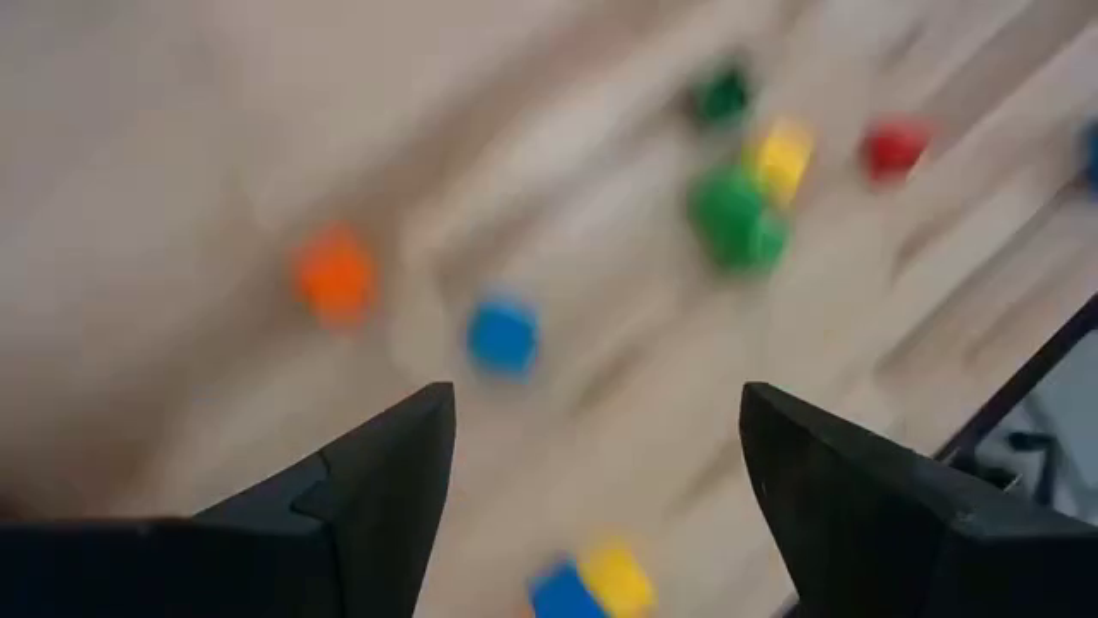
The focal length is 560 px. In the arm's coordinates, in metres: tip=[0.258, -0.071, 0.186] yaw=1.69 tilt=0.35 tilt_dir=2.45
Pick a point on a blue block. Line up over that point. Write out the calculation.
Blue block: pixel (501, 340)
Where the gripper would land: (478, 312)
Gap right in the picture ≈ 0.011 m
Gap up in the picture ≈ -0.014 m
Picture right, in the arm's axes = (cos(yaw), sin(yaw)) = (cos(1.69), sin(1.69)) = (-0.119, 0.993)
Picture up, in the arm's axes = (-sin(yaw), cos(yaw)) = (-0.993, -0.119)
Move = gap right * picture right + gap up * picture up = 0.011 * (-0.119, 0.993) + (-0.014) * (-0.993, -0.119) = (0.013, 0.013) m
Target = tip + move = (0.258, -0.071) + (0.013, 0.013) = (0.271, -0.058) m
Distance to move = sqrt(0.013^2 + 0.013^2) = 0.018 m
Lined up before the move (within 0.02 m)? 0.018 < 0.02, so yes
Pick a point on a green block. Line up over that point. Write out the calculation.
Green block: pixel (742, 229)
Where the gripper would land: (478, 312)
Gap right in the picture ≈ 0.150 m
Gap up in the picture ≈ 0.044 m
Picture right, in the arm's axes = (cos(yaw), sin(yaw)) = (cos(1.69), sin(1.69)) = (-0.119, 0.993)
Picture up, in the arm's axes = (-sin(yaw), cos(yaw)) = (-0.993, -0.119)
Move = gap right * picture right + gap up * picture up = 0.150 * (-0.119, 0.993) + 0.044 * (-0.993, -0.119) = (-0.062, 0.144) m
Target = tip + move = (0.258, -0.071) + (-0.062, 0.144) = (0.196, 0.073) m
Distance to move = sqrt((-0.062)^2 + 0.144^2) = 0.157 m
Lined up before the move (within 0.02 m)? 0.157 >= 0.02, so no
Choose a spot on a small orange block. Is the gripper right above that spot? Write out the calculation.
Small orange block: pixel (333, 263)
Where the gripper would land: (478, 312)
Gap right in the picture ≈ -0.072 m
Gap up in the picture ≈ 0.027 m
Picture right, in the arm's axes = (cos(yaw), sin(yaw)) = (cos(1.69), sin(1.69)) = (-0.119, 0.993)
Picture up, in the arm's axes = (-sin(yaw), cos(yaw)) = (-0.993, -0.119)
Move = gap right * picture right + gap up * picture up = -0.072 * (-0.119, 0.993) + 0.027 * (-0.993, -0.119) = (-0.018, -0.075) m
Target = tip + move = (0.258, -0.071) + (-0.018, -0.075) = (0.240, -0.146) m
Distance to move = sqrt((-0.018)^2 + (-0.075)^2) = 0.077 m
Lined up (within 0.02 m)? 0.077 >= 0.02, so no
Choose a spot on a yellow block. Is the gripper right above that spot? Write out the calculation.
Yellow block: pixel (779, 157)
Where the gripper would land: (478, 312)
Gap right in the picture ≈ 0.168 m
Gap up in the picture ≈ 0.085 m
Picture right, in the arm's axes = (cos(yaw), sin(yaw)) = (cos(1.69), sin(1.69)) = (-0.119, 0.993)
Picture up, in the arm's axes = (-sin(yaw), cos(yaw)) = (-0.993, -0.119)
Move = gap right * picture right + gap up * picture up = 0.168 * (-0.119, 0.993) + 0.085 * (-0.993, -0.119) = (-0.104, 0.157) m
Target = tip + move = (0.258, -0.071) + (-0.104, 0.157) = (0.154, 0.086) m
Distance to move = sqrt((-0.104)^2 + 0.157^2) = 0.188 m
Lined up (within 0.02 m)? 0.188 >= 0.02, so no
